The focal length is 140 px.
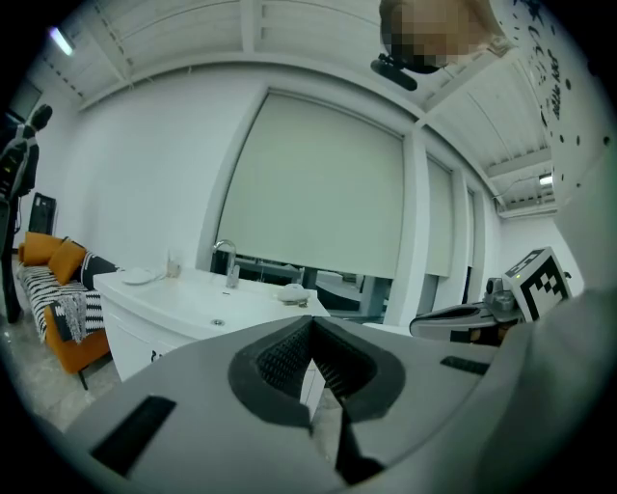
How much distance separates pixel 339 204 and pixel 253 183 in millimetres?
694

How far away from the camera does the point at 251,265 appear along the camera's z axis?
154.4 cm

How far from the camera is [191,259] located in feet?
2.463

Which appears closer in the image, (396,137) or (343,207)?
(343,207)

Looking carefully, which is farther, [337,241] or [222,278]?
[337,241]

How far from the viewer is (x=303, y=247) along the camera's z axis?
107.4 cm

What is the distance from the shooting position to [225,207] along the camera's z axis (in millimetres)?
967

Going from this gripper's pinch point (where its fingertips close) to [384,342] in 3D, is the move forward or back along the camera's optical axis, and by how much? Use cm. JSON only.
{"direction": "back", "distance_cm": 5.2}

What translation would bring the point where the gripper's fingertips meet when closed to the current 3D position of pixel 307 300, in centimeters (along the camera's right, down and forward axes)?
(-1.7, 25.9, 67.7)

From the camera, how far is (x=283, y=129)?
106.3cm

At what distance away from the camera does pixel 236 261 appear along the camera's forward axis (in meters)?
1.515

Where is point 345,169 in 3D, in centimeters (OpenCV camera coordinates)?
(32.1, -65.7, 116.3)

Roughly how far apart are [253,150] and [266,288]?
1.061 meters

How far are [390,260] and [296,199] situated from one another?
99.1 cm

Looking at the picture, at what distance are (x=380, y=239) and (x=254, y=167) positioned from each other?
1.202m

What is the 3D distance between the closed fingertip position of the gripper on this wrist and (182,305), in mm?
721

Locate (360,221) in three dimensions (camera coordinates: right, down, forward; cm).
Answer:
(43.1, -19.7, 117.5)

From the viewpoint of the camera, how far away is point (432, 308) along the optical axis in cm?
158.0

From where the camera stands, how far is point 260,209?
40.10 inches

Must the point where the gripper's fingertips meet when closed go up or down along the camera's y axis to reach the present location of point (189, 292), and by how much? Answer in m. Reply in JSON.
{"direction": "down", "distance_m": 0.190}

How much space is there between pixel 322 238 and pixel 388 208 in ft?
2.366

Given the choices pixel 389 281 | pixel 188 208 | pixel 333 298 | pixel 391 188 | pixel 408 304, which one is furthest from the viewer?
pixel 333 298

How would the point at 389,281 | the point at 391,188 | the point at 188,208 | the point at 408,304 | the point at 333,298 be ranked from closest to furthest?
the point at 188,208 → the point at 408,304 → the point at 391,188 → the point at 389,281 → the point at 333,298

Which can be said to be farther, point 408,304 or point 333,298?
point 333,298

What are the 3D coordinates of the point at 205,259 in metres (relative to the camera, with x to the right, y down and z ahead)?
(-0.704, 0.097, 0.876)

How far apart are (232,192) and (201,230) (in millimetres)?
372

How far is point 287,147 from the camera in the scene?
3.503ft
